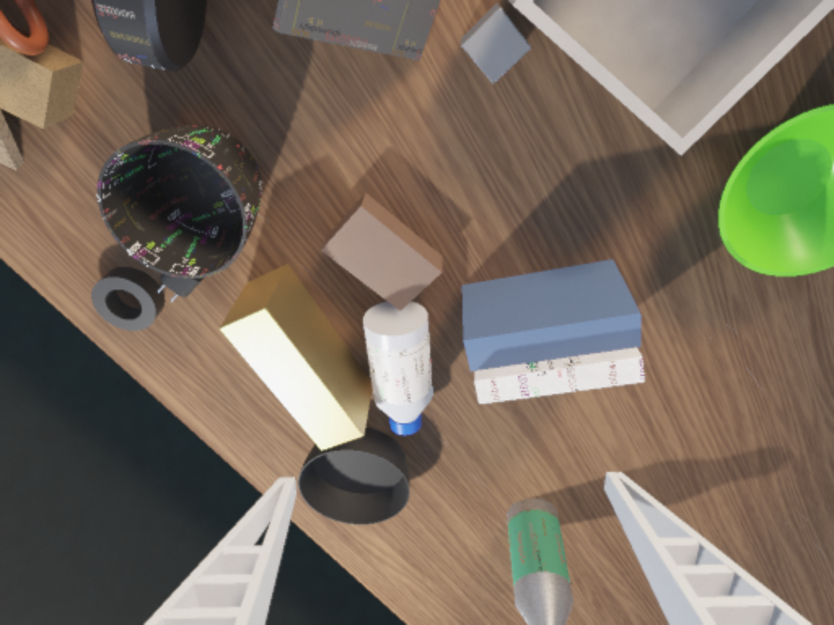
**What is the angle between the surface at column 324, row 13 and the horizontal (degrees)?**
47 deg.

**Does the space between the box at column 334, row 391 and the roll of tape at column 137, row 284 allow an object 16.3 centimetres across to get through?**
No.

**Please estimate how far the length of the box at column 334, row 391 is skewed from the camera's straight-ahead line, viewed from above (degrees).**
32 deg.

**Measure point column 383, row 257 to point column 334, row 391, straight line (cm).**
12.2 centimetres.

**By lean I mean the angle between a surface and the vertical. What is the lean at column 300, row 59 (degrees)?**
90 deg.

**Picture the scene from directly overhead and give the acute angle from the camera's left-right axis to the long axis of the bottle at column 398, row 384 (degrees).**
86 deg.

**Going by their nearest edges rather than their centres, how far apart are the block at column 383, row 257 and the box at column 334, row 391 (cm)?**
4.6 centimetres.

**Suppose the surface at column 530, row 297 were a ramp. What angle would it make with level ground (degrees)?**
90 deg.

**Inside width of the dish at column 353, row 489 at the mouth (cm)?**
11.4 centimetres.

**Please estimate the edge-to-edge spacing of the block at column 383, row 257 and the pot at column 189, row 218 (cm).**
5.4 centimetres.

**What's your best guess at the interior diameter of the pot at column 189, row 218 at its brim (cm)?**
9.7 centimetres.

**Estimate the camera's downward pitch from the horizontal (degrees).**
57 deg.

